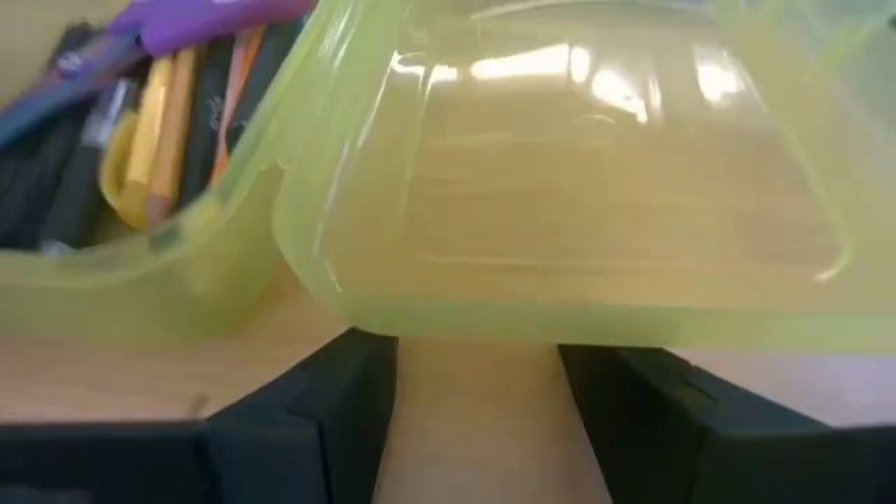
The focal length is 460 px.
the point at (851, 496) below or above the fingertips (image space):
below
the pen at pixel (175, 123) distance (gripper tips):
125 millimetres
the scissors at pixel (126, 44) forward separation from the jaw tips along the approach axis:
90 millimetres
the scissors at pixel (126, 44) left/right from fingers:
131 millimetres to the left
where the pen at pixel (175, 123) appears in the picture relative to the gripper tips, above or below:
above
